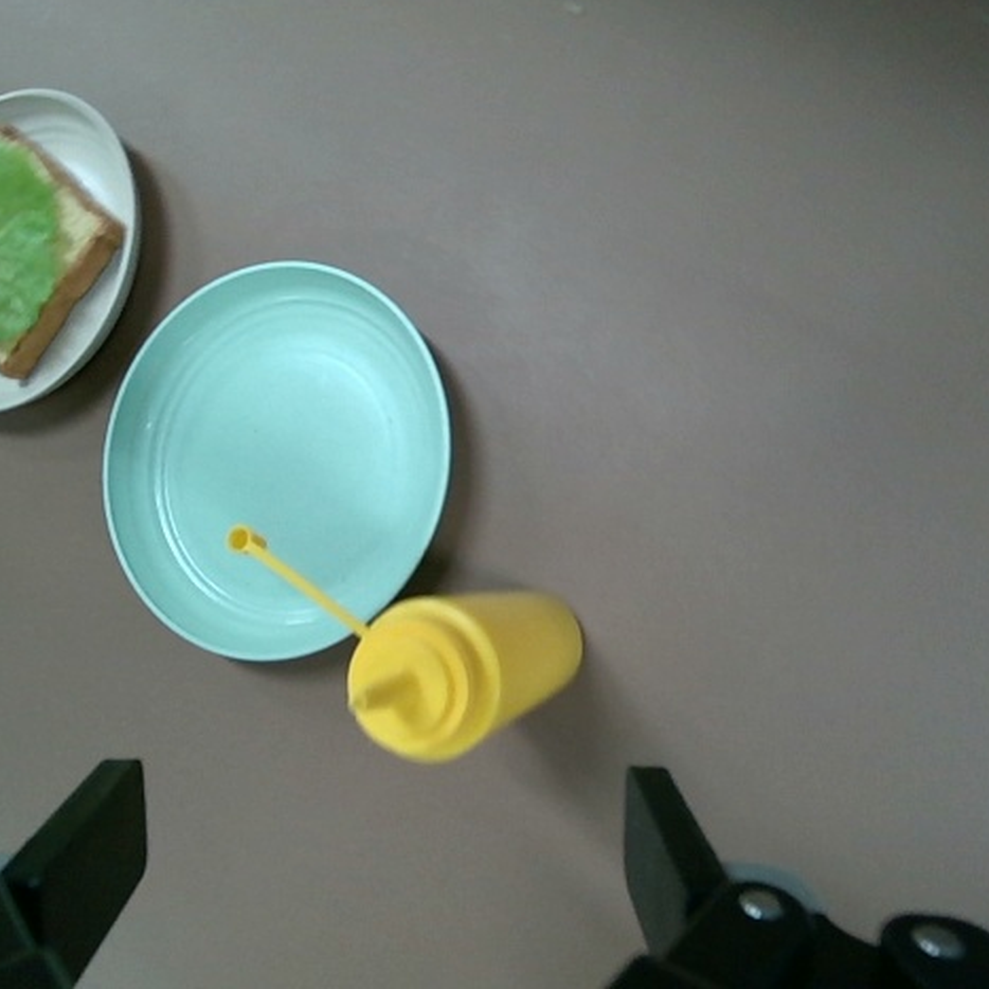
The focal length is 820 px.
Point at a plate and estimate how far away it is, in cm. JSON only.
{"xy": [282, 411], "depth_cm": 42.8}
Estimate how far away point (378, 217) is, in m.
0.427
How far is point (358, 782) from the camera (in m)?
0.396
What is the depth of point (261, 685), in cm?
42.1
